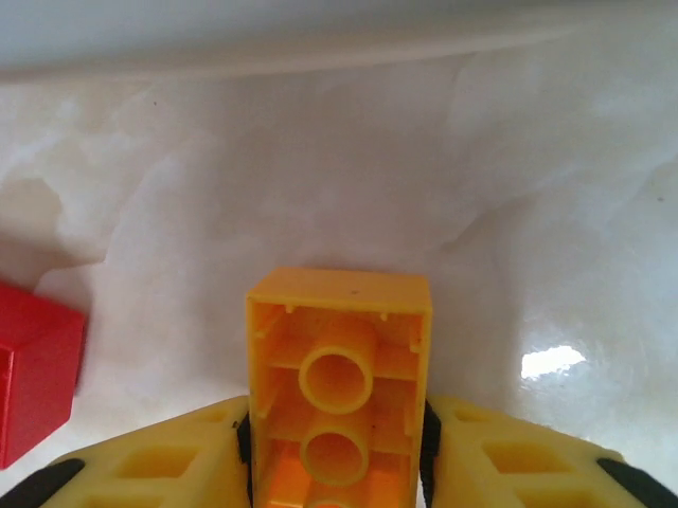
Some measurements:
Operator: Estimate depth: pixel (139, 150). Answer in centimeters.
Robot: about 9.3 cm
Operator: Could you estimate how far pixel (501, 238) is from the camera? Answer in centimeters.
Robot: about 8.5 cm
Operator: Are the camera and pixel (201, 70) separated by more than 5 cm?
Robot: yes
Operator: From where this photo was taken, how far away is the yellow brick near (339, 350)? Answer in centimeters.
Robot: about 7.5 cm
